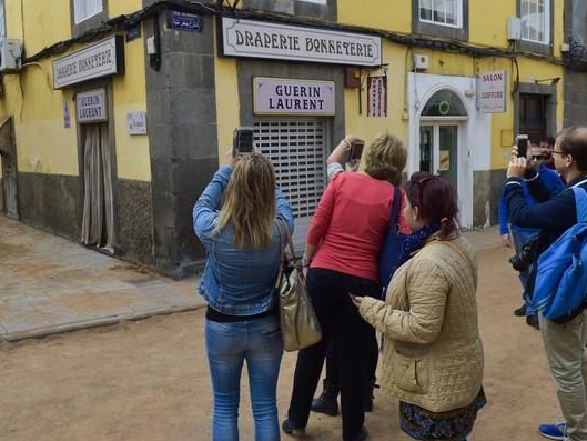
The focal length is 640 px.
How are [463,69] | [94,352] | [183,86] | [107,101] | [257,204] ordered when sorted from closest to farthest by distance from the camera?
[257,204] < [94,352] < [183,86] < [107,101] < [463,69]

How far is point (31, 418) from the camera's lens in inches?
161

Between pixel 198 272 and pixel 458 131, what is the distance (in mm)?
5890

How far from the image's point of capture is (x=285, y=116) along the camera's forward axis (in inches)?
348

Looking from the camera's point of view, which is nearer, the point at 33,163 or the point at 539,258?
the point at 539,258

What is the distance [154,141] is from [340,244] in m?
5.14

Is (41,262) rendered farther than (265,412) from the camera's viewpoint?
Yes

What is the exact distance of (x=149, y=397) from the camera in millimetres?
4382

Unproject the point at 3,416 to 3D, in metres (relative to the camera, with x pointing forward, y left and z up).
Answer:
(4.16, 1.85, -1.25)

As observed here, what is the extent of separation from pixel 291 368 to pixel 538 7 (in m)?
10.9

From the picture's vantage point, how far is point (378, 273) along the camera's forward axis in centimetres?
344

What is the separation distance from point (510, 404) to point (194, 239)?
482 centimetres

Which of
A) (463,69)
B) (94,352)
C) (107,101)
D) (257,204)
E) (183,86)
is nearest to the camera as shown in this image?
(257,204)

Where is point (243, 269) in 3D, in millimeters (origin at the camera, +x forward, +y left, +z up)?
(2786, 215, -211)

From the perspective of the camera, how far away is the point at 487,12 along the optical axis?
11.6 metres

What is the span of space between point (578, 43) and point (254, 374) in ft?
42.7

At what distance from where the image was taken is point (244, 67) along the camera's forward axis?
27.0ft

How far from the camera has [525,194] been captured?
3.40m

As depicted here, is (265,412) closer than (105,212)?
Yes

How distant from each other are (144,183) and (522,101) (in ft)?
26.3

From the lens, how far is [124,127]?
8.86 metres

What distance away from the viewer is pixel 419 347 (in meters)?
2.52

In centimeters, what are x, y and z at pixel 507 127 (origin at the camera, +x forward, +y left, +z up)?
(1224, -411, 179)
